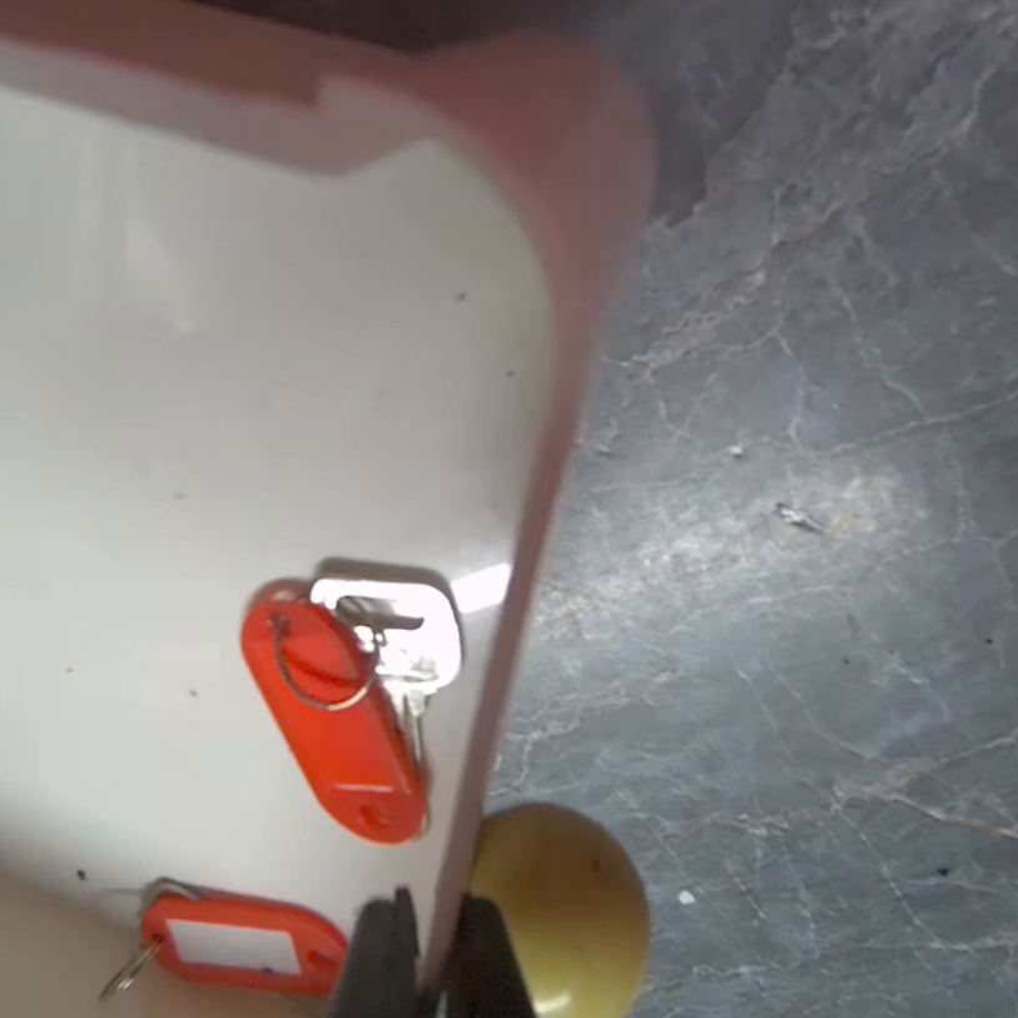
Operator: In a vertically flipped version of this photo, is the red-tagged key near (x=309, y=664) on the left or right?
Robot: Left.
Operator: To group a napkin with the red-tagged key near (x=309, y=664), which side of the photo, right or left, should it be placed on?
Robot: Left.
